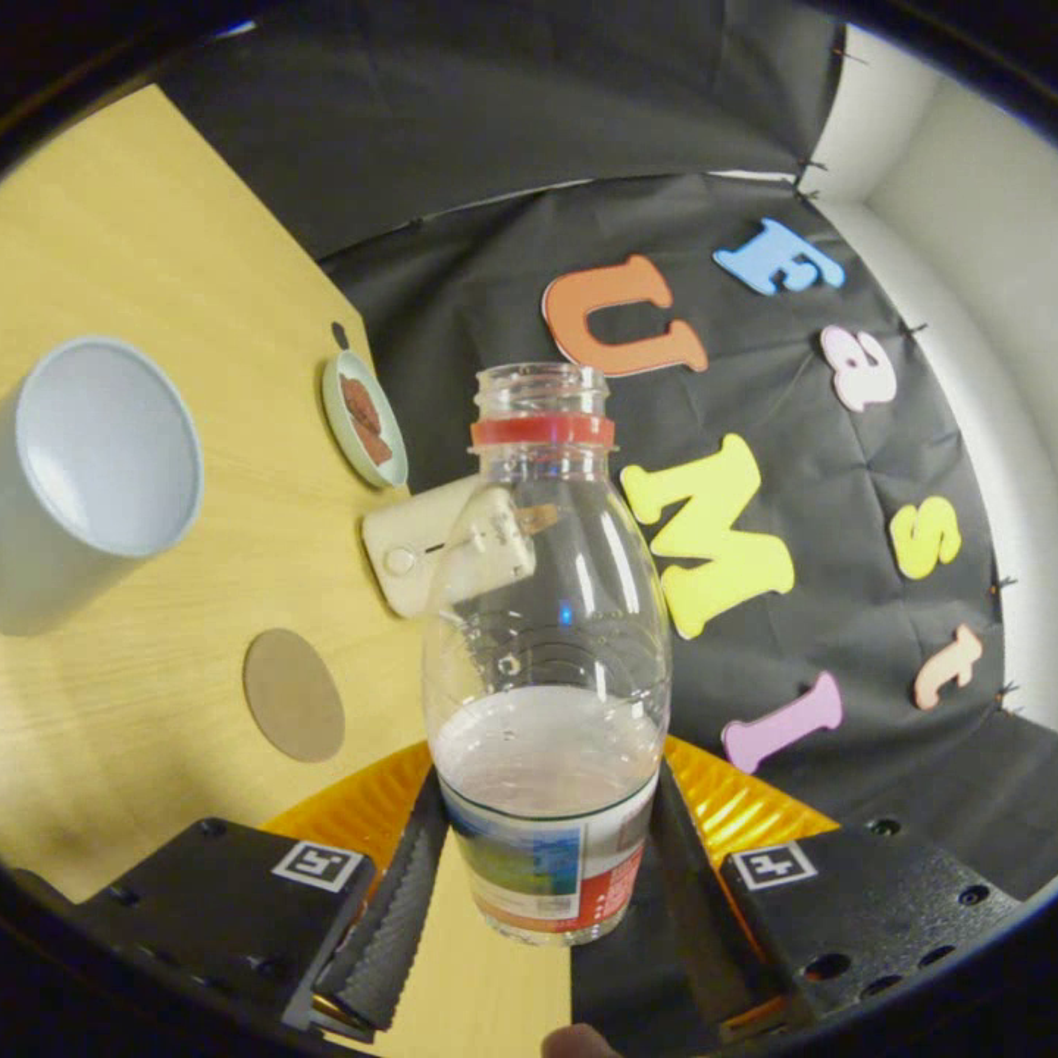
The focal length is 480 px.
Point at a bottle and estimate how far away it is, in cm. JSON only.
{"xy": [550, 634], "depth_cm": 9.3}
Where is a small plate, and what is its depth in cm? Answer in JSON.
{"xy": [340, 369], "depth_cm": 53.1}
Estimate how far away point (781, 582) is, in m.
0.866
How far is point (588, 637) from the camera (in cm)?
9.4
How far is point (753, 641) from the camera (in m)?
0.848
